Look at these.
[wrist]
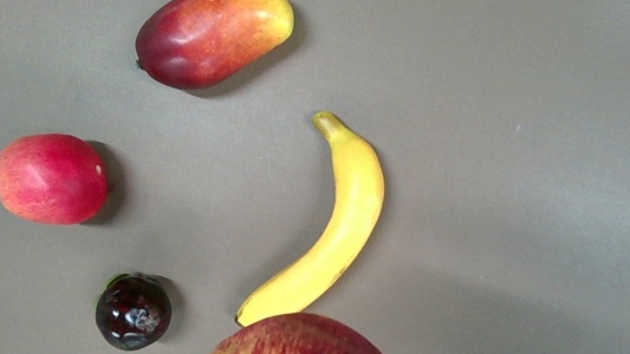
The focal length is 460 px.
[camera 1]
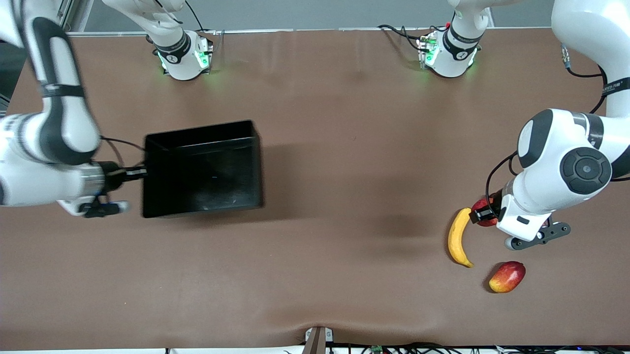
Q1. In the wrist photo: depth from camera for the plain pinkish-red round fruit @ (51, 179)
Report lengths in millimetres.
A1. 343 mm

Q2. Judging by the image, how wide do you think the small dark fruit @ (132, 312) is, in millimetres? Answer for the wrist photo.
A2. 61 mm

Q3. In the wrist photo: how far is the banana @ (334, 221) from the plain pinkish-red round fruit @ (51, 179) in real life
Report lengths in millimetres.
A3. 217 mm

